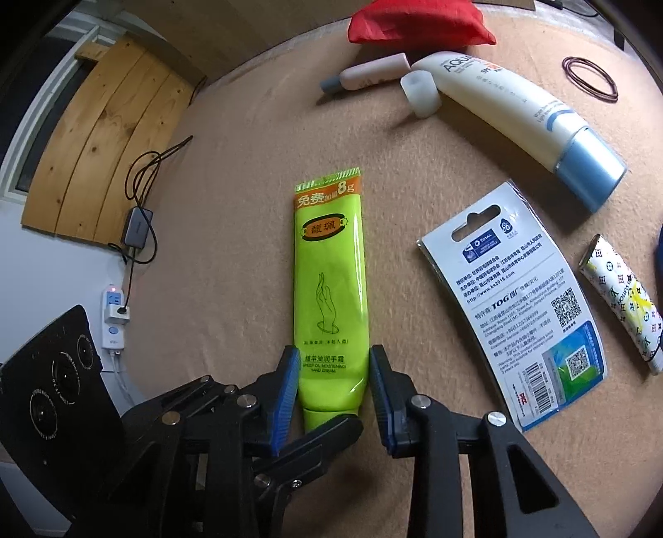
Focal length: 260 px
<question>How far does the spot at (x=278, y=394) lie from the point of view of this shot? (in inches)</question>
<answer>Looks like 3.2in.</answer>
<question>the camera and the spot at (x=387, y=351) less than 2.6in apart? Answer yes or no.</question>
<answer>no</answer>
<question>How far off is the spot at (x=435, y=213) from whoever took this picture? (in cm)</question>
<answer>Somewhere near 11.9cm.</answer>
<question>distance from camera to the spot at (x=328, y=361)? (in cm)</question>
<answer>It's roughly 12.0cm from the lens.</answer>
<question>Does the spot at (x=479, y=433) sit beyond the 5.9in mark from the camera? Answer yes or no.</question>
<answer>no</answer>
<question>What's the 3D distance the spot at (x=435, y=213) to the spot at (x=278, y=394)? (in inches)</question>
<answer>About 4.3in, straight-line.</answer>
